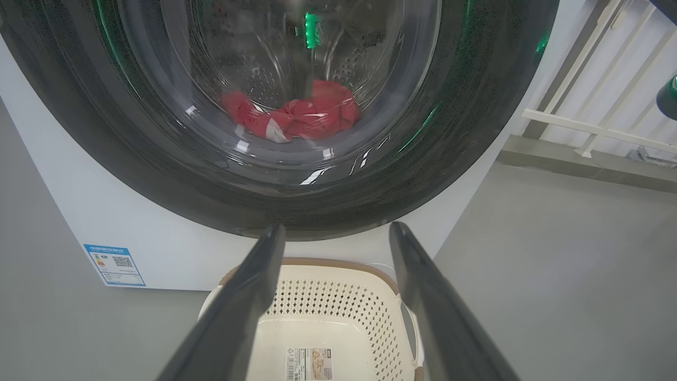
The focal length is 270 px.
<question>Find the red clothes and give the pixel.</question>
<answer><293, 112></answer>
